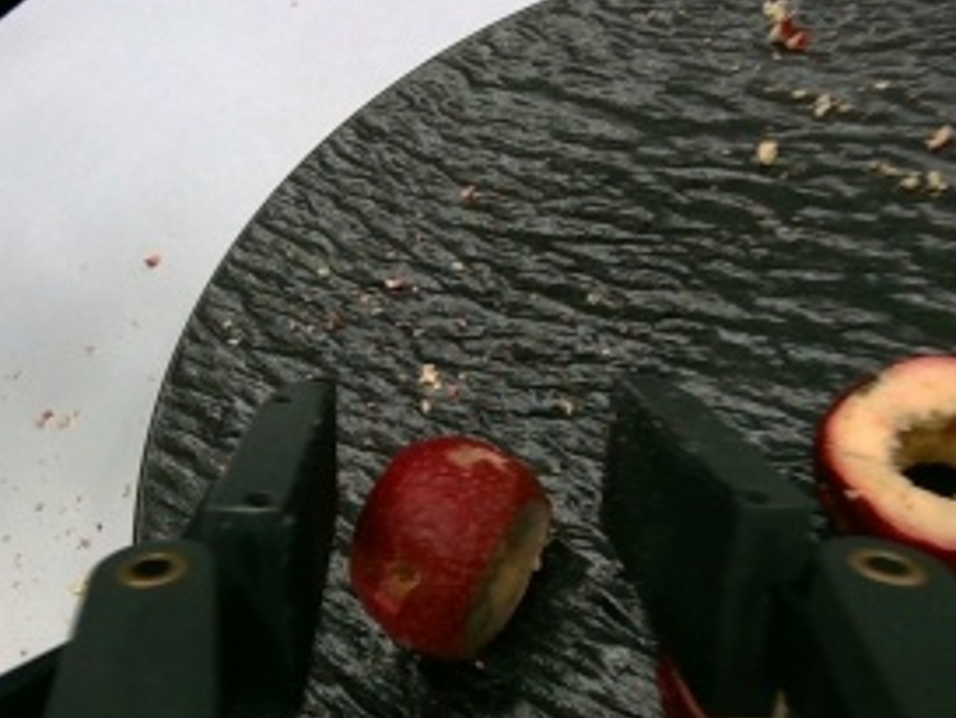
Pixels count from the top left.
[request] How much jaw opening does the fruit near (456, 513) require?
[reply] 2.3 centimetres
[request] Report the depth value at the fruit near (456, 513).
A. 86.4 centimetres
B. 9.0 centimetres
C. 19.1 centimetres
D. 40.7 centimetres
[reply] B
